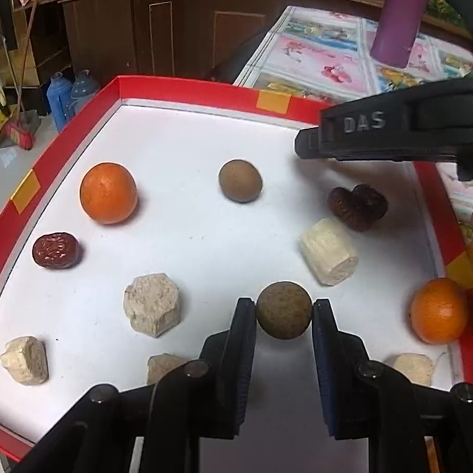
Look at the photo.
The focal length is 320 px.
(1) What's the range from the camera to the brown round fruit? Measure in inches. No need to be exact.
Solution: 5 in
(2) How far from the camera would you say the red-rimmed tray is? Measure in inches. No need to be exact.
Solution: 9 in
